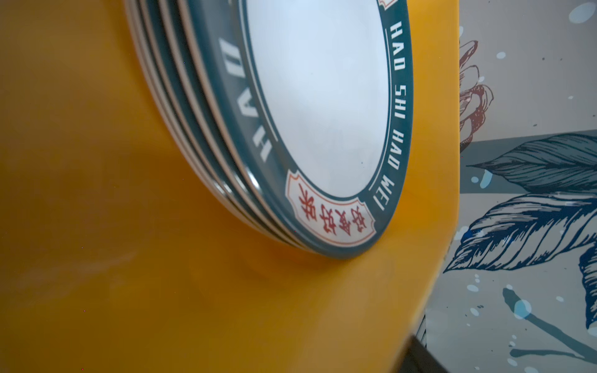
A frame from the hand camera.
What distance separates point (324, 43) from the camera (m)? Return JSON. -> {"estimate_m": 0.112}
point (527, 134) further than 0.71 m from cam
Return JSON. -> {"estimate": false}
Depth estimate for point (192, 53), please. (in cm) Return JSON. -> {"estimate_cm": 5.0}
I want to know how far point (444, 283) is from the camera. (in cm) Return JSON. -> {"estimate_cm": 40.1}
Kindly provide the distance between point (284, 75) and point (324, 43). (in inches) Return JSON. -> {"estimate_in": 1.4}
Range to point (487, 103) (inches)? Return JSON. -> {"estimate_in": 14.0}
